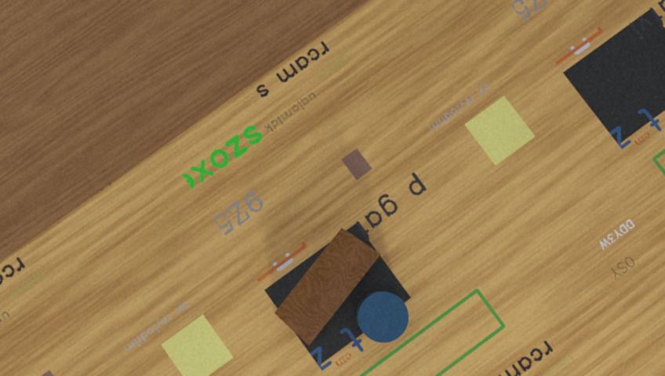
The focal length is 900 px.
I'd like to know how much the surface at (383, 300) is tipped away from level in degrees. 0
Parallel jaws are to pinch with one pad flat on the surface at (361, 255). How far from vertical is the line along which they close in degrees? 51
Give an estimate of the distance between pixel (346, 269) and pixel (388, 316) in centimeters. 4.9
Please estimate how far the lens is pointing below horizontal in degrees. 84
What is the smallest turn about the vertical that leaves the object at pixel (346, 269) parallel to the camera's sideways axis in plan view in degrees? 52
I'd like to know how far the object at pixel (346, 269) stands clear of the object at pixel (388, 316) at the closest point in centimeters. 1.1
